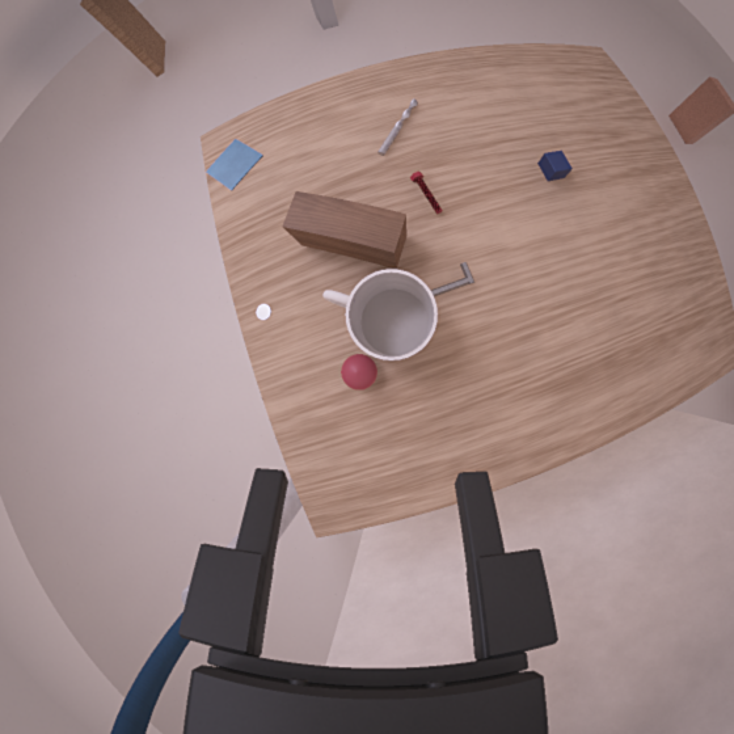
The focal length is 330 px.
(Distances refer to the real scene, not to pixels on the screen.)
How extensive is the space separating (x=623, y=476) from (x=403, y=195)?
24.37 inches

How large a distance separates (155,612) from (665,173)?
3155 mm

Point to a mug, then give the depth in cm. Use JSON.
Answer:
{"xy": [388, 313], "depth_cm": 40.3}

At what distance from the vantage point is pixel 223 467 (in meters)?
1.42

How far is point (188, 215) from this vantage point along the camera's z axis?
139.1 centimetres

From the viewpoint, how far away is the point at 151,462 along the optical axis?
1.48 metres

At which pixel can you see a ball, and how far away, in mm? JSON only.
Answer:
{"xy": [359, 371], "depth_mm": 372}

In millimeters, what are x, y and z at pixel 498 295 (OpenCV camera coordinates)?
(165, -89, 390)

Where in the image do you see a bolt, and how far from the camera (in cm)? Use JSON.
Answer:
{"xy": [426, 190], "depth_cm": 38.2}

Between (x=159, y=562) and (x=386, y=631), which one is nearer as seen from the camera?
(x=386, y=631)

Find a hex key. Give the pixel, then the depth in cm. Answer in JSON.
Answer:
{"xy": [455, 283], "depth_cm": 38.8}

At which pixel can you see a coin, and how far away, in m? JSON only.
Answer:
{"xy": [264, 312], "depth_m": 0.424}

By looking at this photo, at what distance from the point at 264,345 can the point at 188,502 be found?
1.50 metres

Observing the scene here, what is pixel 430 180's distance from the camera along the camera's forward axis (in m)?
0.39

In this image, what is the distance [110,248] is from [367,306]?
1.94 m

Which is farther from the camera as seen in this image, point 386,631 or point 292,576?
point 292,576

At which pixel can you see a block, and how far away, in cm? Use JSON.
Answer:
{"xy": [347, 228], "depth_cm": 33.5}

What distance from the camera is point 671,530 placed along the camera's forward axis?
287mm

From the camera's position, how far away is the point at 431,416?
40.7cm

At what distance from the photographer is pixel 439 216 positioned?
1.290 feet

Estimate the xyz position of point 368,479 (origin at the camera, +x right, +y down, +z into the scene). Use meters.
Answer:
(0.003, 0.146, 0.420)

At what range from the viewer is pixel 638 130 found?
33.8cm

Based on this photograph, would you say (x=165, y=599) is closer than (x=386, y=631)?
No
